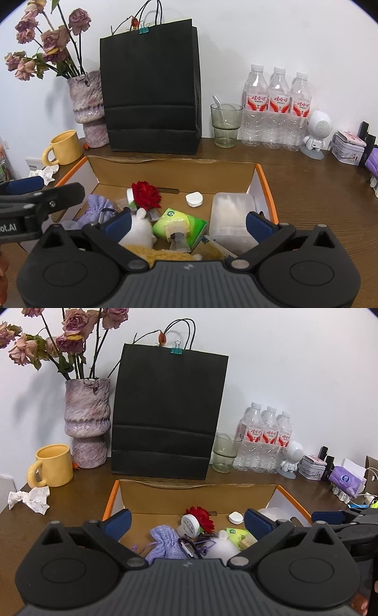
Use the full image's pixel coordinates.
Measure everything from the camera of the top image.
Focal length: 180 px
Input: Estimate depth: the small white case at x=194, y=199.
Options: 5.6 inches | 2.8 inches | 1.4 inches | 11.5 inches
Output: 11.5 inches
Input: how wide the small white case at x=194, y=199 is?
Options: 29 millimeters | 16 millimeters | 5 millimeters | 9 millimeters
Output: 29 millimeters
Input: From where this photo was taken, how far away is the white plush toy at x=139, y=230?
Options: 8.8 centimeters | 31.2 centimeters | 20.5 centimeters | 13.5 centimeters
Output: 20.5 centimeters
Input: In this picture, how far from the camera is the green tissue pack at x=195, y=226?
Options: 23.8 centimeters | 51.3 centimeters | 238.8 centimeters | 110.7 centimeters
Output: 23.8 centimeters
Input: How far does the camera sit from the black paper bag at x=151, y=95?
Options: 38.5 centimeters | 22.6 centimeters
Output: 38.5 centimeters
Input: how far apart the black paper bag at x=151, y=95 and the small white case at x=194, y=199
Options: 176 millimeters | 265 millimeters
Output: 265 millimeters
